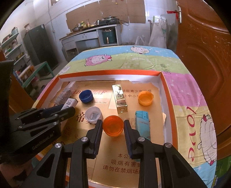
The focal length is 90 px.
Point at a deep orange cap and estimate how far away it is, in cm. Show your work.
Location: (113, 126)
Edge pixels: (113, 115), (113, 137)
Apparent size = 137 − 115 = 22 px
Real size ≈ 3.1 cm
Depth = focal length × real size ÷ apparent size = 90 × 3.1 ÷ 22 = 12.7 cm
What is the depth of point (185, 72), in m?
0.222
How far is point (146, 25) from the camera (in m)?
1.226
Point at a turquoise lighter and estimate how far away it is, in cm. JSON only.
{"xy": [142, 122], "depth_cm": 12.9}
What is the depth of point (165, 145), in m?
0.062
